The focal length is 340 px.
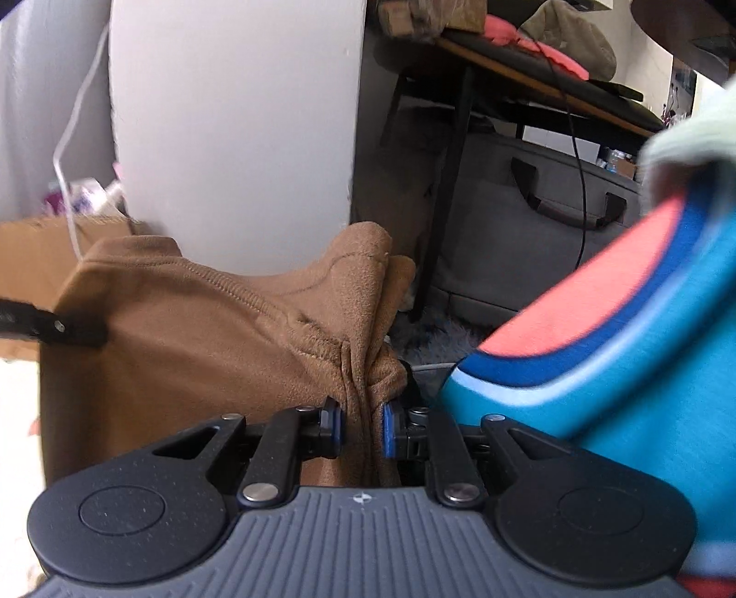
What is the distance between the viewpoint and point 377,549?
0.043 m

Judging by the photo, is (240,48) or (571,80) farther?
(571,80)

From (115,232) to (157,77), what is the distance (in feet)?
0.536

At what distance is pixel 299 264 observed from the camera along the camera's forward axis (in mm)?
337

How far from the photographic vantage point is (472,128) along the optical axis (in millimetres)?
430

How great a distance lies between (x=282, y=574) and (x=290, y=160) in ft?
0.966

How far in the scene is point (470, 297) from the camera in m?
0.508

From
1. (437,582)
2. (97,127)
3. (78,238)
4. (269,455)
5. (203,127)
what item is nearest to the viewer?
(437,582)

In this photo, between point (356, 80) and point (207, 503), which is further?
point (356, 80)

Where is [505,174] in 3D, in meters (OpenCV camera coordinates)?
(0.196, -0.191, 0.422)

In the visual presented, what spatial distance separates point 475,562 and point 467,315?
19.78 inches

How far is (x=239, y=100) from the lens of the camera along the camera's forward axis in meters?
0.235

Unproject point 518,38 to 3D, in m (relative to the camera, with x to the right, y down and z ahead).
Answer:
(0.216, -0.381, 0.327)

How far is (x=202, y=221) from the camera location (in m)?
0.302

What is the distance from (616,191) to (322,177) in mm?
420

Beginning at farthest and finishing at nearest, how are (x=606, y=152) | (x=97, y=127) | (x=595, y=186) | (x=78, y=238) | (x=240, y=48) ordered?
(x=606, y=152), (x=97, y=127), (x=595, y=186), (x=78, y=238), (x=240, y=48)

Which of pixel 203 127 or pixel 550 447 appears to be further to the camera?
pixel 203 127

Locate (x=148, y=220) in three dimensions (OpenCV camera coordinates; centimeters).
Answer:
(-22.3, -9.5, 29.7)

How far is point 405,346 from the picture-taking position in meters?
0.502

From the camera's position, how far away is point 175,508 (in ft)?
0.153

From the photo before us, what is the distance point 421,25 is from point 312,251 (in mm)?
260

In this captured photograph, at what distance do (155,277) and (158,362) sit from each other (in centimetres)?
4.5

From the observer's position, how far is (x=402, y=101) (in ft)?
2.080
